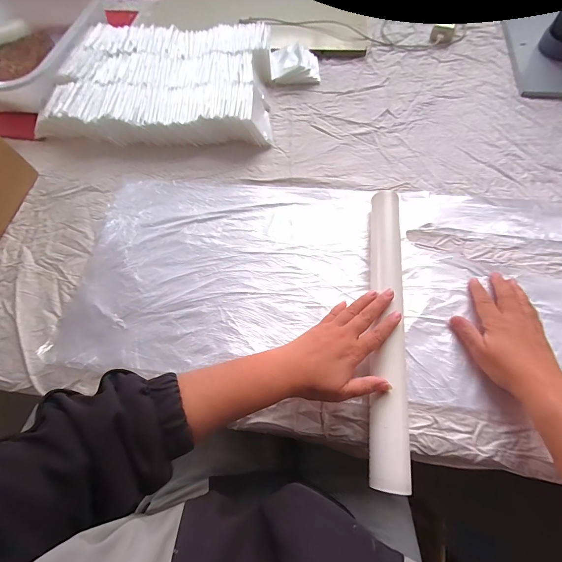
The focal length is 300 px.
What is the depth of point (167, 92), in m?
0.534
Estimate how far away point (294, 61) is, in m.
0.584
